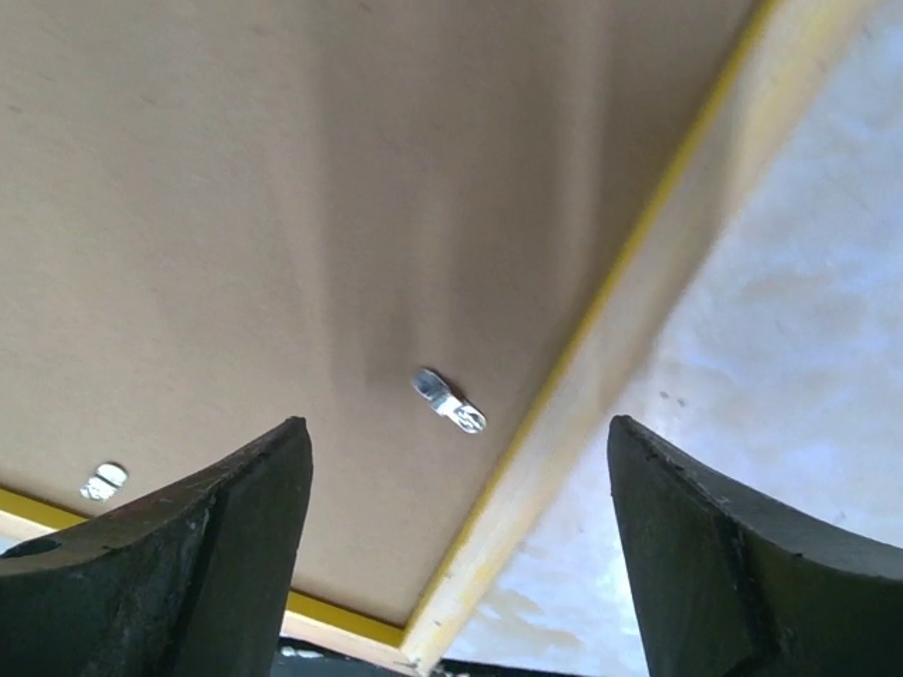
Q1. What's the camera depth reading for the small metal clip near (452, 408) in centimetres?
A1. 17.2 cm

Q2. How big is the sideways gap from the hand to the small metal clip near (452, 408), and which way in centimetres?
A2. 0.3 cm left

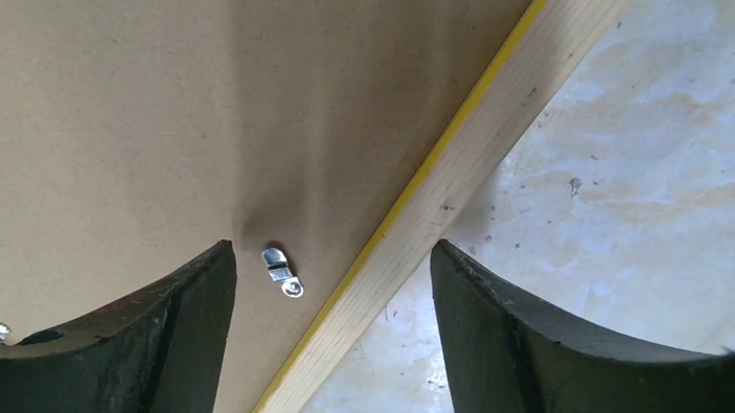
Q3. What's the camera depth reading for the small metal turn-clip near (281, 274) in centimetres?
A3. 16.8 cm

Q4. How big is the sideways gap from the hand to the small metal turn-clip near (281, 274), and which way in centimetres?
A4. 2.0 cm left

